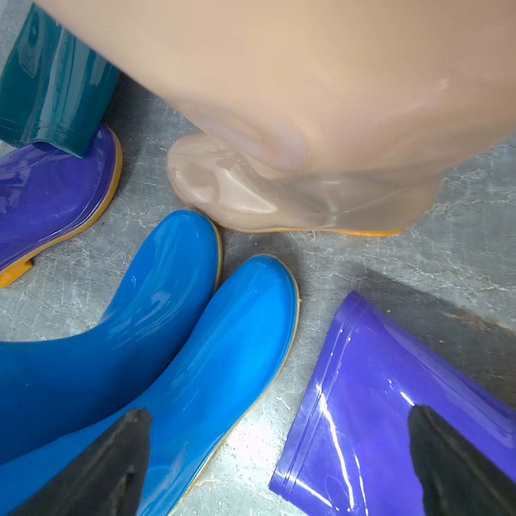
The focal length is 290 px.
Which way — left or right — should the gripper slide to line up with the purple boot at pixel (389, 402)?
right
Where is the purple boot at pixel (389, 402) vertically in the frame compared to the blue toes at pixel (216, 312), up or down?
down
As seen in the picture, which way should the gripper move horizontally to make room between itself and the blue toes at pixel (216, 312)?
right
